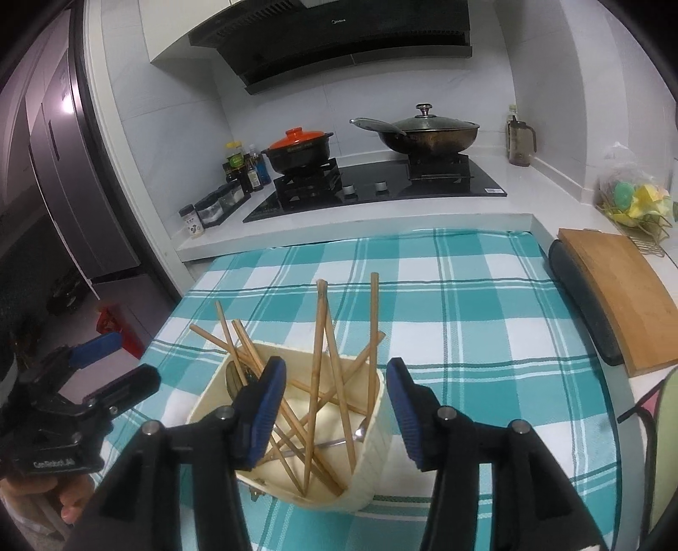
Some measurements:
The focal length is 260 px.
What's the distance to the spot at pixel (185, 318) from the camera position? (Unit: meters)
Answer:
Roughly 0.534 metres from the viewpoint.
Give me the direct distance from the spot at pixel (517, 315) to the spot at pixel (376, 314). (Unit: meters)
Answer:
Roughly 0.285 metres.
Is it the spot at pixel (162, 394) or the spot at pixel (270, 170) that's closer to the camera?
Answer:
That would be the spot at pixel (162, 394).
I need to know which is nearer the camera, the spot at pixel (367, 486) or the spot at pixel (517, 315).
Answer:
It's the spot at pixel (367, 486).
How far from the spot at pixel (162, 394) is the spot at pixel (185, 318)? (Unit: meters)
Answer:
roughly 0.207 metres
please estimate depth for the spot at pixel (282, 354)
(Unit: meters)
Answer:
Roughly 0.243 metres from the viewpoint.
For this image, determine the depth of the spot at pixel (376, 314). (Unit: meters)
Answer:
Depth: 0.193 metres.
